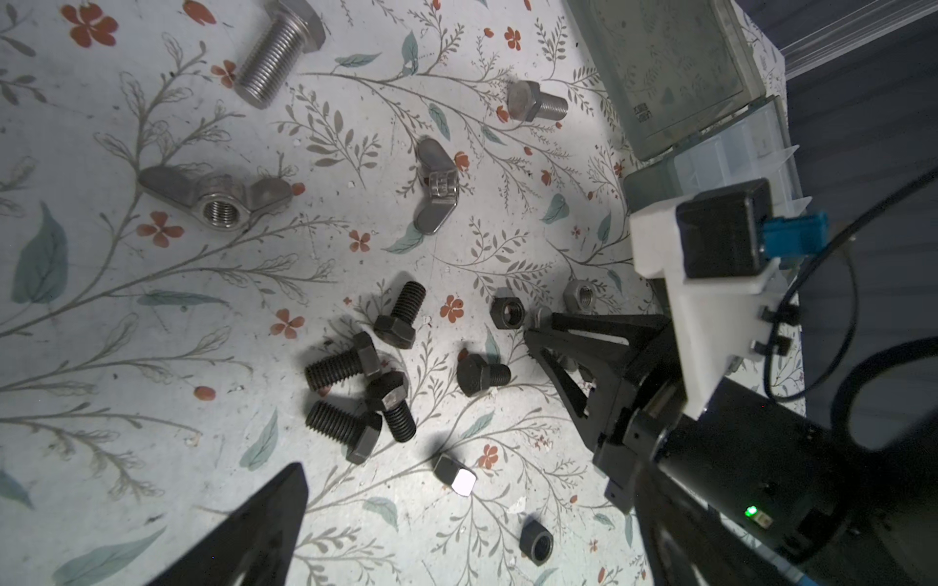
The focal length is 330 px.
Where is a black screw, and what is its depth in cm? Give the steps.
Location: (359, 361)
Edges: (307, 379), (375, 351)
Size in the image = √((375 - 307)² + (379 - 351)²) = 74 px
Actual size ≈ 3.4 cm
Distance from the camera = focal length · actual size / size in the image = 330 · 3.4 / 74 = 15.2 cm
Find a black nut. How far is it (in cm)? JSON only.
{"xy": [535, 542], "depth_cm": 22.7}
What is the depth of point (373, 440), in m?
0.162
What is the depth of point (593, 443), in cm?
19.6
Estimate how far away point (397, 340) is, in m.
0.175
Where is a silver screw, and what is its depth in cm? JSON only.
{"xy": [532, 104], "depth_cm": 22.8}
